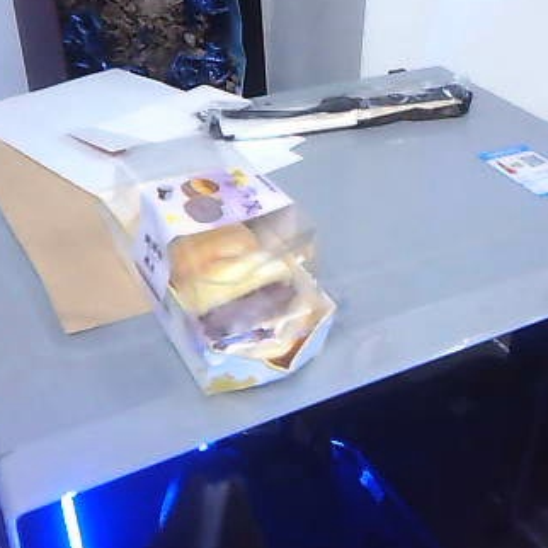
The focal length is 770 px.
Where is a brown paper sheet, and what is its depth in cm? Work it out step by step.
Location: (62, 225)
Endpoints: (22, 247), (101, 204)
Size in the image = sqrt((101 - 22)^2 + (247 - 204)^2) = 90 px
True size: about 5.4 cm
Depth = focal length * true size / size in the image = 770 * 5.4 / 90 = 46.2 cm
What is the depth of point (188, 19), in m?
0.76
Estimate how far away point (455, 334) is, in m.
0.38
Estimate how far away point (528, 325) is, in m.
0.39
